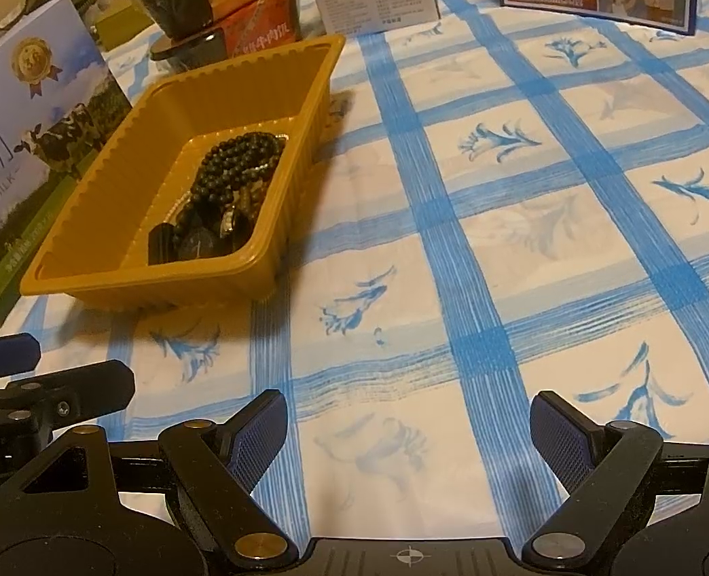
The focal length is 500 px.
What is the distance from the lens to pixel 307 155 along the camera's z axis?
0.354m

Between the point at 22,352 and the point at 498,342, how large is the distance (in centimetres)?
24.0

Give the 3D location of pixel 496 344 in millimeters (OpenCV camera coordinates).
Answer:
(71, 28, 248)

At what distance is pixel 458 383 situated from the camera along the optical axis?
0.240 m

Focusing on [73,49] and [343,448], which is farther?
[73,49]

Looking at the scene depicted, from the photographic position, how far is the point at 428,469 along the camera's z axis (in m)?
0.218

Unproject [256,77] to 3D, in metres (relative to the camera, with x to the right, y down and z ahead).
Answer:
(-0.094, -0.193, 0.436)

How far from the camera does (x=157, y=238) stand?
36.7cm

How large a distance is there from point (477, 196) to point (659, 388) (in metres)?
0.170

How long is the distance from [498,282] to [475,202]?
6.9 centimetres

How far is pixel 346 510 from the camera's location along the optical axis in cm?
21.7

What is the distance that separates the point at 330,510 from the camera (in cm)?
22.0

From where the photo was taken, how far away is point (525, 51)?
42.0 centimetres

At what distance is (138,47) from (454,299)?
0.830m

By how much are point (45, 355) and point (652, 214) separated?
1.481 ft

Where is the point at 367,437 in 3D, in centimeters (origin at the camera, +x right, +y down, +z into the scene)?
(0.5, 7.2, 23.7)

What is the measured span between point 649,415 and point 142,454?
0.207 meters

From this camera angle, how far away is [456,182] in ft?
1.098

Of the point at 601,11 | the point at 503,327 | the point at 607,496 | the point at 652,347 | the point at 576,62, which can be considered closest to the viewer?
the point at 607,496

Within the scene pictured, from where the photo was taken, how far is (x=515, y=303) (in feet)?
0.850

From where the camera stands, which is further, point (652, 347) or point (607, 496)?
point (652, 347)

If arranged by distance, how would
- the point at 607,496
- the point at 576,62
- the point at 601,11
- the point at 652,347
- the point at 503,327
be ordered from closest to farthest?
the point at 607,496 < the point at 652,347 < the point at 503,327 < the point at 576,62 < the point at 601,11

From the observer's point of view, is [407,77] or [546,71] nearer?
[546,71]
